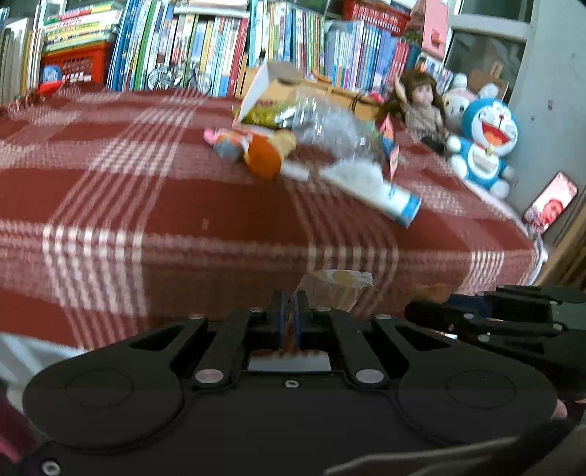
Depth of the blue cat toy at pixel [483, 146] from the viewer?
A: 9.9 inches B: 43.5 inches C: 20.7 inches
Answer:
C
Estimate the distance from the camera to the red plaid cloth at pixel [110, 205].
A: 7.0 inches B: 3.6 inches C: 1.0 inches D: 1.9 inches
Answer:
A
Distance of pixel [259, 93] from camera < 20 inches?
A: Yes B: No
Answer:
A
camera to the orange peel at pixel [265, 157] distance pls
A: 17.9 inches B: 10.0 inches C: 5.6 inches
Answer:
B
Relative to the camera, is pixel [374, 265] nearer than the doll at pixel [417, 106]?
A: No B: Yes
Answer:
B
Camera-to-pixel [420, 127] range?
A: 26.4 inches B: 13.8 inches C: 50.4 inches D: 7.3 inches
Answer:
A
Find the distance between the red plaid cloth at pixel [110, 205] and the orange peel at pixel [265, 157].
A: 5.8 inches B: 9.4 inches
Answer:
A
